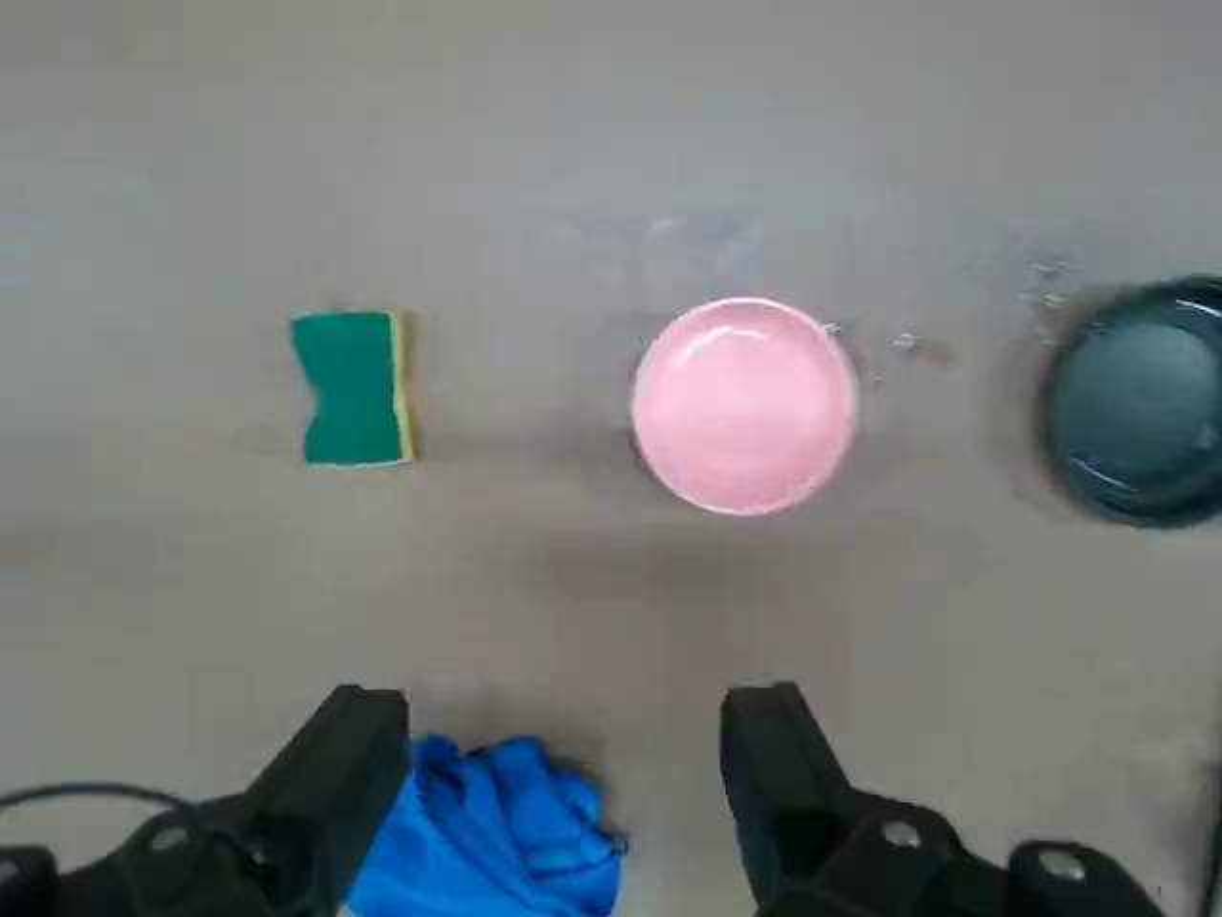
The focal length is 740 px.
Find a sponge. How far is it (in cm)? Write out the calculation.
Pixel: (354, 388)
Edge pixels: (347, 311), (357, 464)
Size in the image = √((357 − 347)² + (464 − 311)²) = 153 px
Actual size ≈ 10.1 cm
Depth = focal length × actual size / size in the image = 740 × 10.1 / 153 = 48.8 cm
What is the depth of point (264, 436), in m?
0.527
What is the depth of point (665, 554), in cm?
53.2
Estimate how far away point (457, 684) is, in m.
0.562
